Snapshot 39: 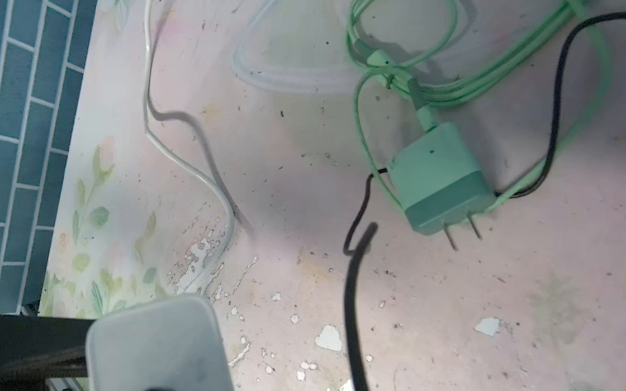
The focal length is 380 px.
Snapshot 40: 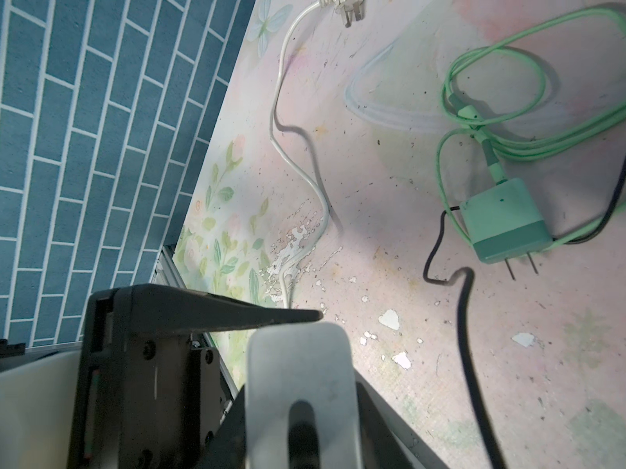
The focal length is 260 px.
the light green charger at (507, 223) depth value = 0.187 m.
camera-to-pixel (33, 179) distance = 0.440 m.
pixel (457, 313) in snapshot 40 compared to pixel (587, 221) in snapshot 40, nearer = Pixel (587, 221) in snapshot 40.
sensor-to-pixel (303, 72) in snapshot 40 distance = 0.383 m.
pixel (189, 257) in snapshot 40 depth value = 0.557 m.
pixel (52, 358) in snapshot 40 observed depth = 0.094 m.
